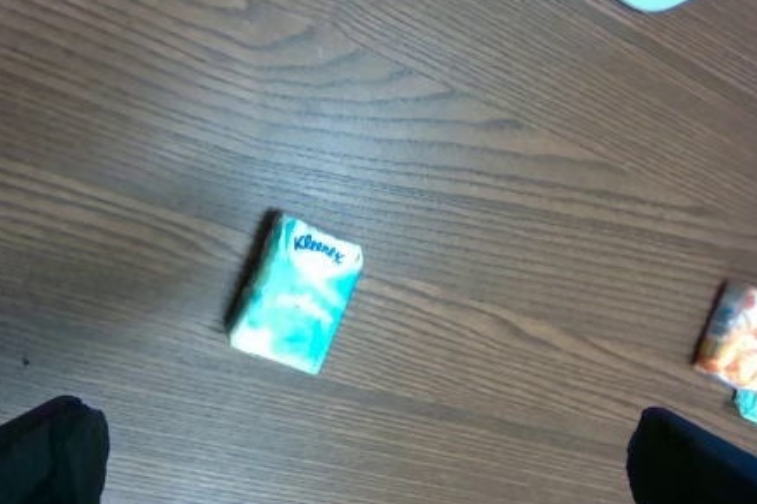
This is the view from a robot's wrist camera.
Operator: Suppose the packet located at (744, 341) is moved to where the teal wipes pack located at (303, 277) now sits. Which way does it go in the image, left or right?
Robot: Left
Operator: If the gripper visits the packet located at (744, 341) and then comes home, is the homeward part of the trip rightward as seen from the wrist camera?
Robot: No
